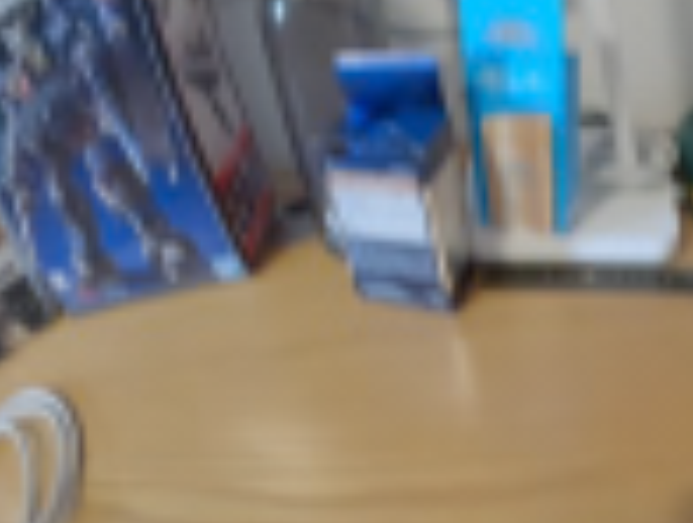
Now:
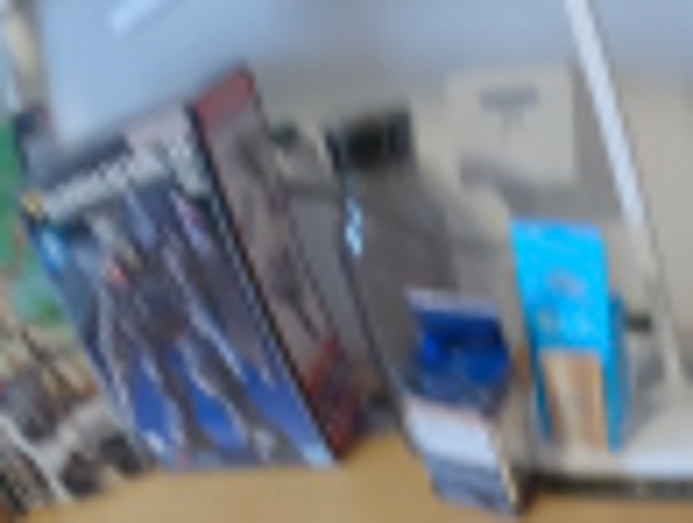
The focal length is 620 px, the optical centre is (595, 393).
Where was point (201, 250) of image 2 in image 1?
[112, 33]
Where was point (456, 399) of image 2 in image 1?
[386, 163]
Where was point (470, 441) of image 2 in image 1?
[400, 217]
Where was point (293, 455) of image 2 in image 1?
[201, 269]
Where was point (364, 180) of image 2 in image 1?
out of view
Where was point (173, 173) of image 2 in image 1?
out of view
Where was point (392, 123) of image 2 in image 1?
out of view
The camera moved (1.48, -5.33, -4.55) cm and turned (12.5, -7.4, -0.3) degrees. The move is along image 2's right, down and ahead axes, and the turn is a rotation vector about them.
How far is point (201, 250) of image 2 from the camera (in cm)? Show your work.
Same point in image 1: (112, 33)
Lens distortion: too large to triangulate
Estimated depth ≈ 31.7 cm
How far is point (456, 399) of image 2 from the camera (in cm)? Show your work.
Same point in image 1: (386, 163)
Lens distortion: too large to triangulate
Estimated depth ≈ 34.9 cm
